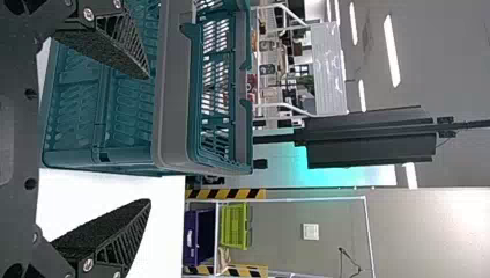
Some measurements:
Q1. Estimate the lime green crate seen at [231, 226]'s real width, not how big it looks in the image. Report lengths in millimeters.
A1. Around 230 mm

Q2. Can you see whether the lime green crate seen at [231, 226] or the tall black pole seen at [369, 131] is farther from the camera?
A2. The lime green crate

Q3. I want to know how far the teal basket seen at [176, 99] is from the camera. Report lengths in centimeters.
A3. Around 30.6 cm

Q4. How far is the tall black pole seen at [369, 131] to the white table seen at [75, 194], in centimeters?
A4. Around 140.2 cm

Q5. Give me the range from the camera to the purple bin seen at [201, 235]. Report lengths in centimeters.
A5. Around 194.9 cm

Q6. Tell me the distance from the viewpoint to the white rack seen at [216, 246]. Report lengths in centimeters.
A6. Around 184.2 cm

